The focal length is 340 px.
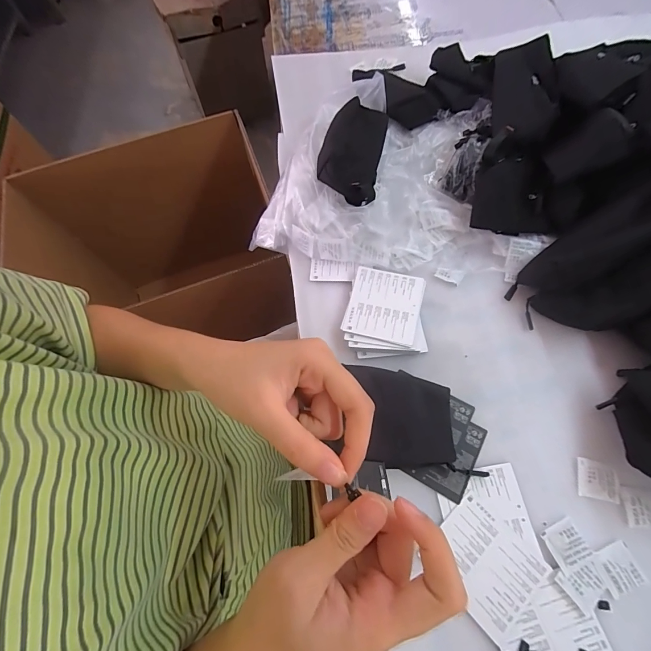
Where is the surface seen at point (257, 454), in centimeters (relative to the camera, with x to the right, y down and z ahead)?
(-7.3, 13.9, 36.7)

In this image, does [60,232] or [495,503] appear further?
[60,232]

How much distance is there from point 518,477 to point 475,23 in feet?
2.953

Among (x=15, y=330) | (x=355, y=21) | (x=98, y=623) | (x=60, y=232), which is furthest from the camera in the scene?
(x=60, y=232)

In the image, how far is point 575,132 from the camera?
43.4 cm

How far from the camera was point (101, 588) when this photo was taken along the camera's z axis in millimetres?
197

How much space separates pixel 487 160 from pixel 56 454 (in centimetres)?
55.1

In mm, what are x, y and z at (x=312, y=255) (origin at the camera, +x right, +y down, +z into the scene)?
(-20, -103, 499)

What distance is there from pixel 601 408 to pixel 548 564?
0.180 meters

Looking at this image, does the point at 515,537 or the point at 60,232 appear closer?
the point at 515,537

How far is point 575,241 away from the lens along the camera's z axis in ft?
1.371

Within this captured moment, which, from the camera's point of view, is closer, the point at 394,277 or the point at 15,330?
the point at 15,330

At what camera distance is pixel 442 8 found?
2.385 ft

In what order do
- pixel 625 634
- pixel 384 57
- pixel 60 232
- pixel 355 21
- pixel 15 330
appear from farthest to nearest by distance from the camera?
pixel 60 232 > pixel 355 21 > pixel 384 57 > pixel 625 634 > pixel 15 330

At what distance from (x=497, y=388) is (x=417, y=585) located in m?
0.316

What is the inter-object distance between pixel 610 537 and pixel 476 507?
0.131m

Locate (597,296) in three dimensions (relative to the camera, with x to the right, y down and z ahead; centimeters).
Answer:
(31.3, -3.3, 39.2)

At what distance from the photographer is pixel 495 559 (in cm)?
34.8

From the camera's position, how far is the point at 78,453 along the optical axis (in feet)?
0.656

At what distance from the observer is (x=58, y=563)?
0.182m

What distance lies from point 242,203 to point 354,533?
1.069 metres

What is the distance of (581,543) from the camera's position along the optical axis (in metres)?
0.347

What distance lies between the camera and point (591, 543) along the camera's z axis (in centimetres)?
34.6
